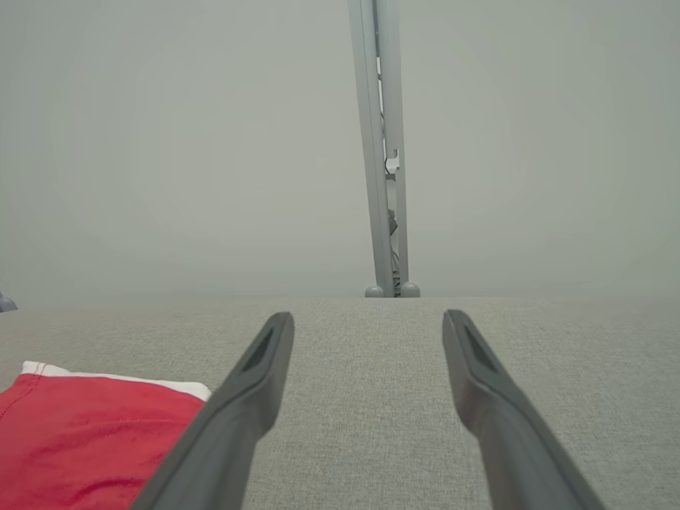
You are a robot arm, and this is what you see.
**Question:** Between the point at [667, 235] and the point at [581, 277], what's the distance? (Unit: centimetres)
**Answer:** ~15.3 cm

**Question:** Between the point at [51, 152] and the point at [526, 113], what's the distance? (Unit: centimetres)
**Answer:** ~90.6 cm

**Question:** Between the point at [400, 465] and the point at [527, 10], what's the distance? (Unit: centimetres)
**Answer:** ~63.2 cm

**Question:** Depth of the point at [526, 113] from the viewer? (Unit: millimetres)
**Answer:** ~598 mm

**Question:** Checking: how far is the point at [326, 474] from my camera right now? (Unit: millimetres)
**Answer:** ~225 mm

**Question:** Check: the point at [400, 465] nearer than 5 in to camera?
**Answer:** No

